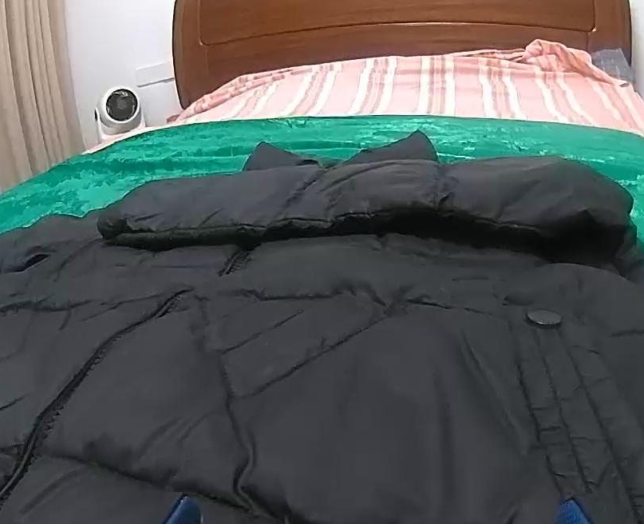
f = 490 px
Input: Which is the far one, the spot at pixel (393, 221) or the spot at pixel (36, 78)?
Output: spot at pixel (36, 78)
Input: how far the spot at pixel (550, 187) from the spot at pixel (17, 392)
Use inches. A rough figure will do. Digits only.
Output: 13
Input: Out of the spot at pixel (482, 113) and the spot at pixel (550, 187), which one is the farther away?
Output: spot at pixel (482, 113)
Input: From where this photo was taken, how far away is the spot at pixel (237, 365) in inches? A rough figure will do. Digits only.
Output: 8
Input: From the viewpoint of this shot, is the spot at pixel (17, 392) under 5 in away? Yes or no?
Output: No
Input: Report the depth value at the spot at pixel (243, 347). Use inches. A rough figure will do. Digits only.
Output: 8
Input: How far apart are the spot at pixel (393, 221) and the spot at pixel (237, 365) in real space, point to point in inches? A rough figure will do. Digits only.
Output: 6
